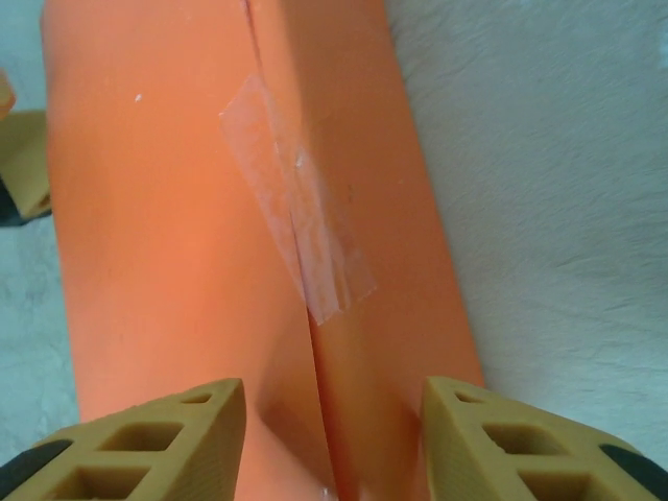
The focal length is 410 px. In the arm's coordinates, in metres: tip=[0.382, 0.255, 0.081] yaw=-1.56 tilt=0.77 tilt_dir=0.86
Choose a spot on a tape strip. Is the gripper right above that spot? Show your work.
Tape strip: at (297, 229)
Going straight down, the gripper lands at: (334, 396)
Error right in the image: about -0.008 m
Error up in the image: about 0.038 m
Image right, in the arm's axes = (cos(yaw), sin(yaw)) = (cos(-1.56), sin(-1.56)) = (0.011, -1.000)
Image up, in the arm's axes = (-sin(yaw), cos(yaw)) = (1.000, 0.011)
Move = error right * image right + error up * image up = -0.008 * (0.011, -1.000) + 0.038 * (1.000, 0.011) = (0.038, 0.008) m
New position = tip + move = (0.382, 0.255) + (0.038, 0.008) = (0.420, 0.263) m
Distance to move = sqrt(0.038^2 + 0.008^2) = 0.039 m
Lined up (within 0.02 m)? 0.039 >= 0.02, so no
